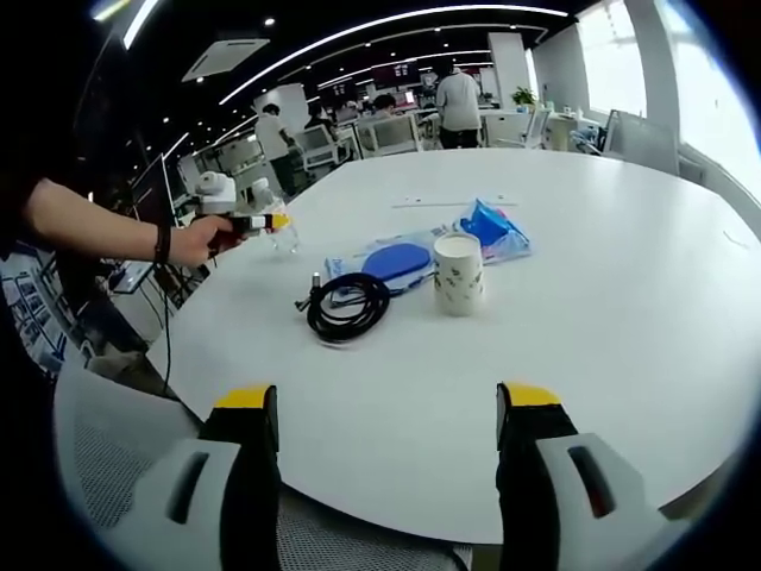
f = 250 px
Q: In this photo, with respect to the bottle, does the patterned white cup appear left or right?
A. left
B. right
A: B
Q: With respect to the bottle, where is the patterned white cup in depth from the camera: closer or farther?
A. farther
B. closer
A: B
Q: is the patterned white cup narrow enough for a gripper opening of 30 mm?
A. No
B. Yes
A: A
